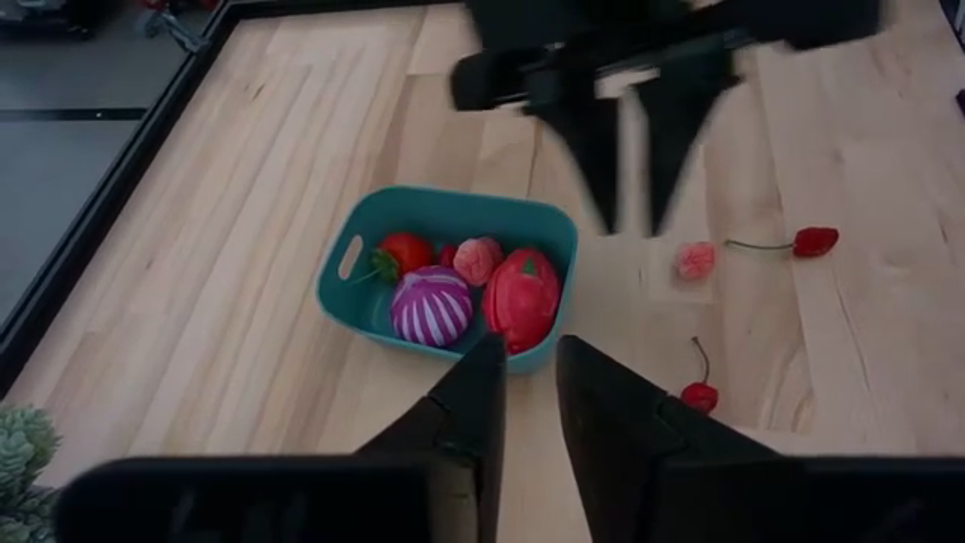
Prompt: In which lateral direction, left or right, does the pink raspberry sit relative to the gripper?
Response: For the pink raspberry, it's right.

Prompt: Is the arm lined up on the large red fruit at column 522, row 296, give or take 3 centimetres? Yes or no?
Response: no

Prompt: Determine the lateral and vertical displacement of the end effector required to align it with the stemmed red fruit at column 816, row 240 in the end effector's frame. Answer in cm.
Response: The gripper should go 20.9 centimetres to the right and 3.2 centimetres down.

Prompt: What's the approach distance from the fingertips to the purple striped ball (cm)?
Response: 18.4 centimetres or so.

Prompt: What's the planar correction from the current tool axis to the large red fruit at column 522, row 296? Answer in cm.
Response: To center the large red fruit at column 522, row 296 on the tool axis, the gripper moves 1.1 centimetres to the right and 5.6 centimetres down.

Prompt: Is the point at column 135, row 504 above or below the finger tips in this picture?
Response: The point at column 135, row 504 appears below the finger tips in the picture.

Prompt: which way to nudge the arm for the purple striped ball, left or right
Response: Hmm, left.

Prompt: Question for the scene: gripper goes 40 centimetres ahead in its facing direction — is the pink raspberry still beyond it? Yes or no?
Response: no

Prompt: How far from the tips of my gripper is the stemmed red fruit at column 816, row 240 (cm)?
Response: That's about 30.3 centimetres.

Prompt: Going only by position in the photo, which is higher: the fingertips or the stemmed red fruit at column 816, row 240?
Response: In the photo, the stemmed red fruit at column 816, row 240 appears higher than the fingertips.

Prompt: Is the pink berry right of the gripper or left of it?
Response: Pretty sure it's left.

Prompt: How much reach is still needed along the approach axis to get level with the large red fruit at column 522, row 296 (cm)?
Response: 17.6 centimetres along the approach axis.

